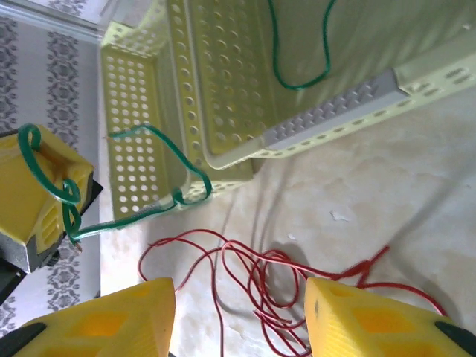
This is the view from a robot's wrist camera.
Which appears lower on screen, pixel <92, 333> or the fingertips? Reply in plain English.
Pixel <92, 333> is lower in the photo.
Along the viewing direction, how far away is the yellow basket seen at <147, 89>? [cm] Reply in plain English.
The z-distance from the camera to the yellow basket seen at <147, 89> is 47.2 cm.
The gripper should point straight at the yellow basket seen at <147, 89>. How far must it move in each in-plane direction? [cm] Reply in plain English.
The in-plane displacement between the gripper axis and the yellow basket seen at <147, 89> amounts to 14.5 cm to the left and 0.1 cm up.
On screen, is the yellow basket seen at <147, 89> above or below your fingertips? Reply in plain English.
The yellow basket seen at <147, 89> appears above the fingertips in the photo.
